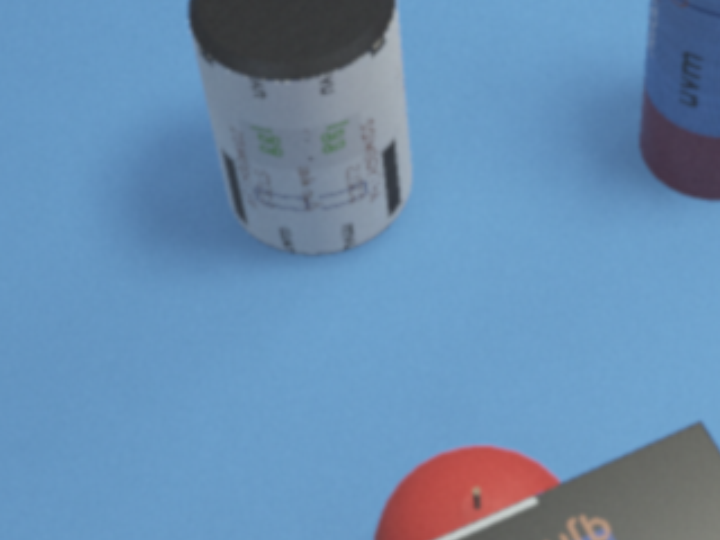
**Question:** I'd like the distance from the camera to the spot at pixel (428, 295).
**Answer:** 25.5 inches

**Question:** How far is the spot at pixel (588, 412) from where the picture was taken?
**Answer:** 24.1 inches

**Question:** Give me the range from the camera to the spot at pixel (320, 253).
**Answer:** 25.9 inches

**Question:** How far into the scene is the spot at pixel (104, 453), counting from the camera?
**Answer:** 24.4 inches

**Question:** Checking: how far is the spot at pixel (678, 129) from my camera right now?
**Answer:** 25.1 inches

**Question:** What's the depth of the spot at pixel (253, 298) in this frame?
**Answer:** 25.7 inches

**Question:** Estimate the camera's range to the spot at pixel (509, 30).
**Answer:** 28.6 inches

**Question:** Please estimate how far the spot at pixel (104, 453) lies from the spot at pixel (678, 129).
**Answer:** 9.7 inches

